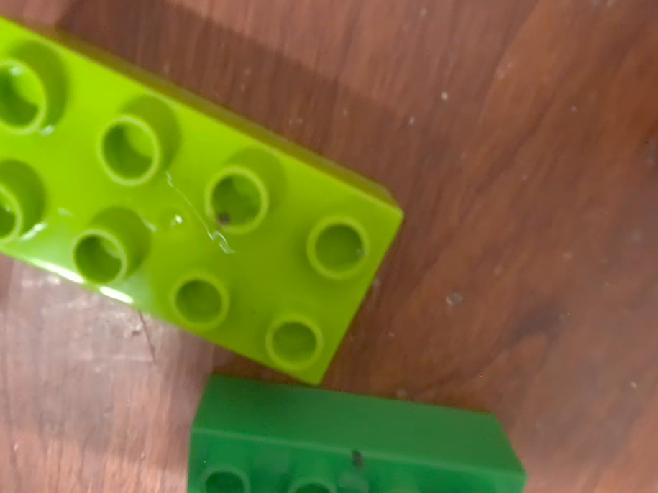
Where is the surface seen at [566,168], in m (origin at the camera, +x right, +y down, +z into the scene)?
(0.043, -0.013, 0.094)

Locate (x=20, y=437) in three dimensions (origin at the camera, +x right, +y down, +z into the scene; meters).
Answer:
(-0.071, 0.041, 0.103)

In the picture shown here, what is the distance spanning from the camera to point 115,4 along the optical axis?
0.08 m

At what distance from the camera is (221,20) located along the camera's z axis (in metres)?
0.09

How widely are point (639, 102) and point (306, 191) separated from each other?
62 millimetres

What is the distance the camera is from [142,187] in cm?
7.4

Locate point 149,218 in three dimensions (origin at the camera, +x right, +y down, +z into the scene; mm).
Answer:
(-29, -4, 76)

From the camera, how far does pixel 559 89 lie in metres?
0.09

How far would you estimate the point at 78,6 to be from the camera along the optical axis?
0.08 meters

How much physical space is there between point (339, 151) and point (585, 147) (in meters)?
0.04

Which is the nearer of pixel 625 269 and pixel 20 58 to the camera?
pixel 20 58

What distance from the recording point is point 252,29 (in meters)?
0.09

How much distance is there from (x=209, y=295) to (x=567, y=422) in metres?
0.09

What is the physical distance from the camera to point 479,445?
9.3 centimetres

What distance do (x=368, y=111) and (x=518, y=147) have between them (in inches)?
1.11

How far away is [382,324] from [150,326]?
4.8 cm

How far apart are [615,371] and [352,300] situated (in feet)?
0.22

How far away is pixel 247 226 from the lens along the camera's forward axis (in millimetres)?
73

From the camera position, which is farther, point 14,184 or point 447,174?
point 447,174

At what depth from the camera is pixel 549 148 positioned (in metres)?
0.09

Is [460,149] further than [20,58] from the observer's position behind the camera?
Yes
